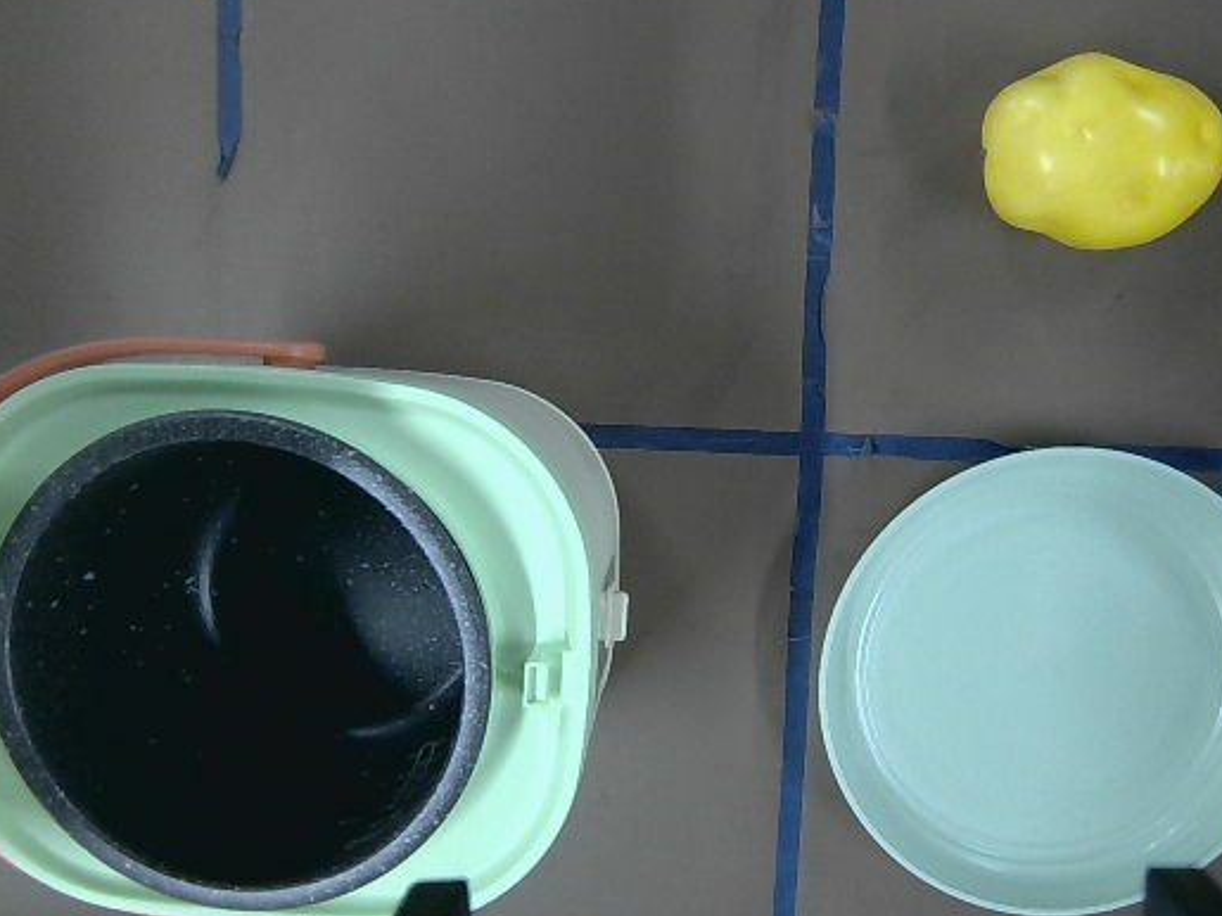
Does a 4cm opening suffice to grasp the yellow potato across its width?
no
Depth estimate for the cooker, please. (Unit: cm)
30.3cm
